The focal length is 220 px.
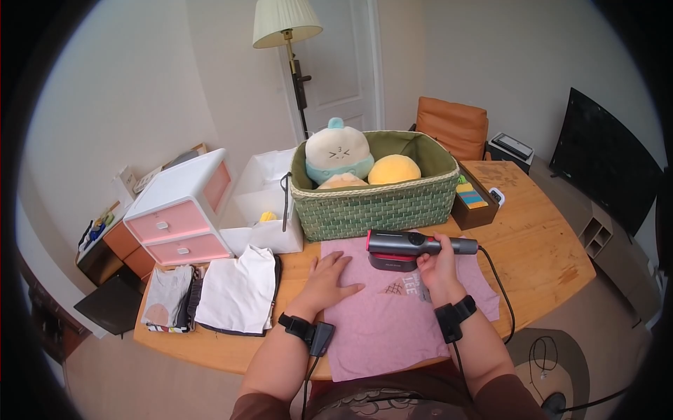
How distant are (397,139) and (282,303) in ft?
1.911

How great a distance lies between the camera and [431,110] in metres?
1.298

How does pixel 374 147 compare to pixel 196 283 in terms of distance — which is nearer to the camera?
pixel 196 283

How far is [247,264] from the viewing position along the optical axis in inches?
19.48

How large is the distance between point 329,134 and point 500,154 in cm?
148.1

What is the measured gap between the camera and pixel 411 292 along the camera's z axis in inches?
16.96

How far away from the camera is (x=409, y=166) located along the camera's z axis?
0.586 m

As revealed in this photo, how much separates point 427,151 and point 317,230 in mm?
397

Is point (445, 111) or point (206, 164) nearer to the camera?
point (206, 164)

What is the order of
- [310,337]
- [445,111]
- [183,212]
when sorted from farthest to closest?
1. [445,111]
2. [183,212]
3. [310,337]

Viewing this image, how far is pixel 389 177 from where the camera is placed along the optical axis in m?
0.579

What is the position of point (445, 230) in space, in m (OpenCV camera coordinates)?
(0.266, 0.028, 0.525)

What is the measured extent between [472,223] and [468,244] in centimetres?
14.2

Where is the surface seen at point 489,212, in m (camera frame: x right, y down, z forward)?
(0.403, -0.021, 0.502)

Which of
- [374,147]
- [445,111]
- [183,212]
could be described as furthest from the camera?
[445,111]

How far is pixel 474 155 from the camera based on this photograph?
1.406 meters

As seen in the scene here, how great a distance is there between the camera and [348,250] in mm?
525

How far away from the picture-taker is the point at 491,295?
0.384m

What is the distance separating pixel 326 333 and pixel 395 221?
304 millimetres

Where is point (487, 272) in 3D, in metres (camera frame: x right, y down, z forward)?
(0.343, 0.125, 0.425)

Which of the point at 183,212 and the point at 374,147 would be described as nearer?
the point at 183,212

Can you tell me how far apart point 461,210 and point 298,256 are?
1.438 feet

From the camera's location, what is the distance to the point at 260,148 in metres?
1.471
